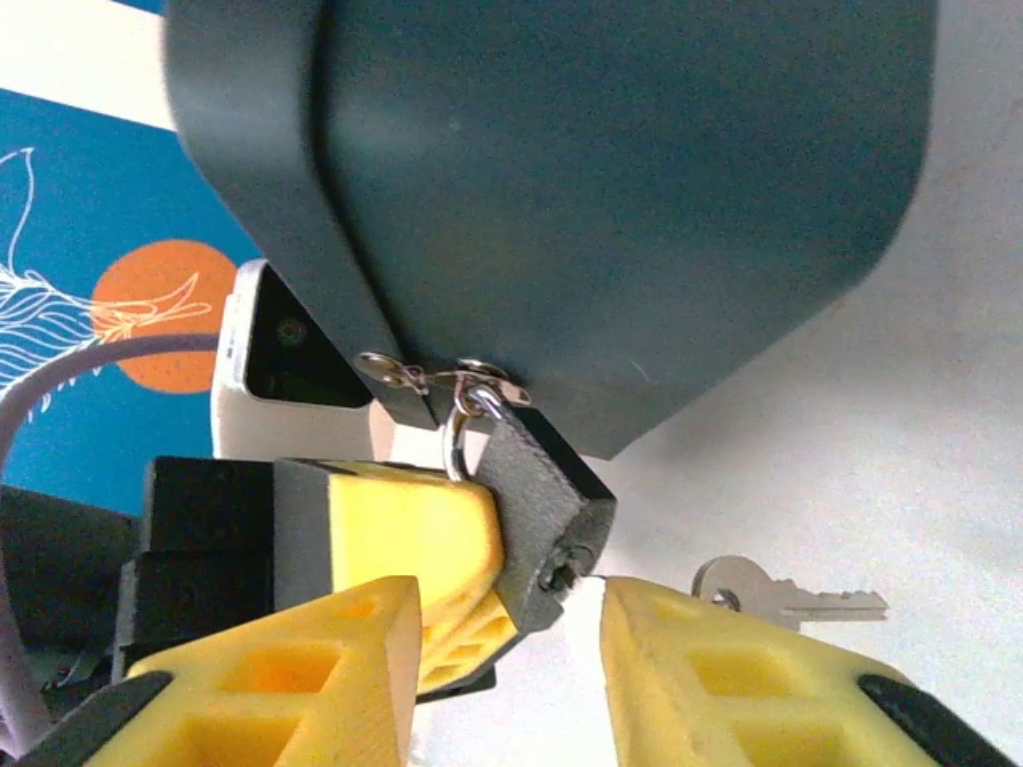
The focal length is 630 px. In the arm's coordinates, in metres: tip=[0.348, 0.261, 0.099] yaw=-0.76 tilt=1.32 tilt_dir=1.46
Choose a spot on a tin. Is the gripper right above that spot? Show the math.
Tin: at (606, 190)
Where the gripper would land: (925, 623)
Offset right in the image ≈ 0.048 m (measured parallel to the ground, though from here the point appears left of the landing spot)
Offset up in the image ≈ 0.038 m
Image right, in the arm's axes = (cos(yaw), sin(yaw)) = (cos(-0.76), sin(-0.76)) = (0.725, -0.689)
Image up, in the arm's axes = (-sin(yaw), cos(yaw)) = (0.689, 0.725)
Move = offset right × image right + offset up × image up = 0.048 × (0.725, -0.689) + 0.038 × (0.689, 0.725) = (0.061, -0.006) m
Goal = tip + move = (0.348, 0.261) + (0.061, -0.006) = (0.409, 0.255) m
Distance to move = √(0.061² + (-0.006)²) = 0.061 m
Lined up (within 0.02 m)? 0.061 ≥ 0.02, so no
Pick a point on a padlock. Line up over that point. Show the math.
Padlock: at (544, 499)
Where the gripper would land: (925, 623)
Offset right in the image ≈ -0.005 m
Offset up in the image ≈ 0.019 m
Image right, in the arm's axes = (cos(yaw), sin(yaw)) = (cos(-0.76), sin(-0.76)) = (0.725, -0.689)
Image up, in the arm's axes = (-sin(yaw), cos(yaw)) = (0.689, 0.725)
Move = offset right × image right + offset up × image up = -0.005 × (0.725, -0.689) + 0.019 × (0.689, 0.725) = (0.009, 0.017) m
Goal = tip + move = (0.348, 0.261) + (0.009, 0.017) = (0.357, 0.278) m
Distance to move = √(0.009² + 0.017²) = 0.019 m
Lined up before the move (within 0.02 m)? 0.019 < 0.02, so yes
